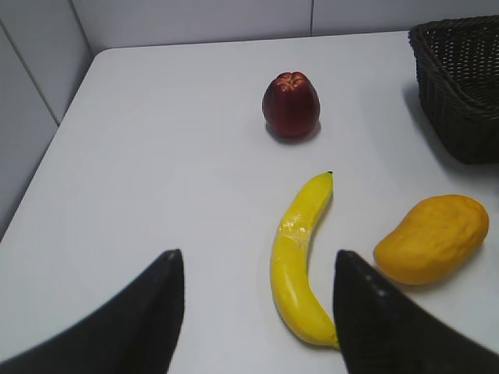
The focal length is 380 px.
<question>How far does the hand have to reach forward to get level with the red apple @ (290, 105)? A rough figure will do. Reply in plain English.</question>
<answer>Around 352 millimetres forward.</answer>
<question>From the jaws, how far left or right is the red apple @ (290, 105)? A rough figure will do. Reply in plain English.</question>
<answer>Estimate: 44 millimetres right.</answer>
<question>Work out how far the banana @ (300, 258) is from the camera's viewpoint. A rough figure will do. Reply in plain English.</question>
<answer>349 millimetres, roughly.</answer>
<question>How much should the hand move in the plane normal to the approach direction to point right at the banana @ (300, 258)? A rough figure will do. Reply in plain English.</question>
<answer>Move 43 millimetres right and 124 millimetres down.</answer>
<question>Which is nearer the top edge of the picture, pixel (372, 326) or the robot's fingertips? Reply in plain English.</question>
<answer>The robot's fingertips are nearer the top of the picture than pixel (372, 326).</answer>
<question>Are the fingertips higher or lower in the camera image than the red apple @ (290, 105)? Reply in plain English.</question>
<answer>In the camera image, the fingertips appear lower than the red apple @ (290, 105).</answer>
